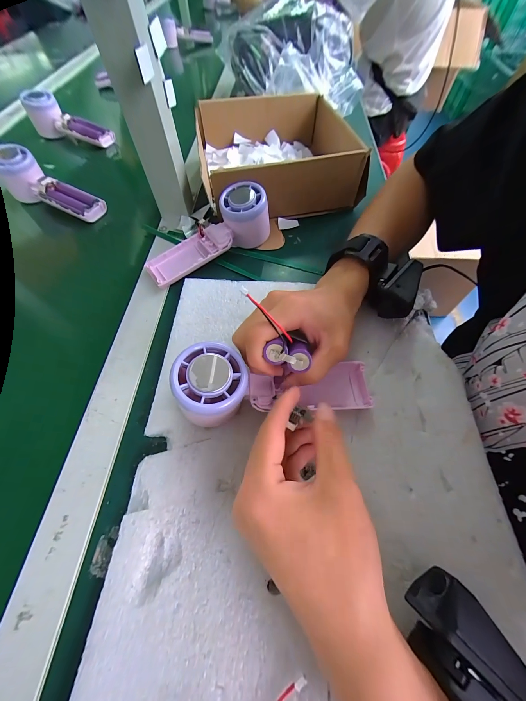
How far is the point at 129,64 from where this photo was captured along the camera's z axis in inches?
8.87

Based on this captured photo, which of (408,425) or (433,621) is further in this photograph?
(408,425)

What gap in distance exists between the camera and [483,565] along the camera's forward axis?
0.173 metres

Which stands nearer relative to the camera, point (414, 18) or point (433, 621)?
point (433, 621)

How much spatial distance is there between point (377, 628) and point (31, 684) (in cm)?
21.6

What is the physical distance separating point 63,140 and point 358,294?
0.663 meters

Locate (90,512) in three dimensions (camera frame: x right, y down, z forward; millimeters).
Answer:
(-134, 127, 200)

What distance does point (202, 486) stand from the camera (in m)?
0.199

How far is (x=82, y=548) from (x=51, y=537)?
0.086 ft

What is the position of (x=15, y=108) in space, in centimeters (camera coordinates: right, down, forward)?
(-51.6, -50.5, 53.4)

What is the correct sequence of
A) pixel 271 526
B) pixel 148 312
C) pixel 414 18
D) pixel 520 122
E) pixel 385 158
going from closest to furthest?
pixel 271 526 < pixel 520 122 < pixel 148 312 < pixel 414 18 < pixel 385 158

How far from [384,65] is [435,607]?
1389 millimetres

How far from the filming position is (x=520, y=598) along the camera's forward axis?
0.165 metres

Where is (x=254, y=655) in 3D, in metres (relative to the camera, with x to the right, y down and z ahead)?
(-0.005, 0.184, 0.155)

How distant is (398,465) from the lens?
20.7 cm

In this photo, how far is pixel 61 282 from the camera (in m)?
0.631

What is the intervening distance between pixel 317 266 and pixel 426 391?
18.6 centimetres

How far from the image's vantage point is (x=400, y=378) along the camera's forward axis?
240mm

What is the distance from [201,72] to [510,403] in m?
1.590

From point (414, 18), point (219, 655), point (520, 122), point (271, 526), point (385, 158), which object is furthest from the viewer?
point (385, 158)

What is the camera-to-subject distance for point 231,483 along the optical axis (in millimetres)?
203

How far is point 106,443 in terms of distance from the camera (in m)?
0.224

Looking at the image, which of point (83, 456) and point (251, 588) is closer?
point (251, 588)
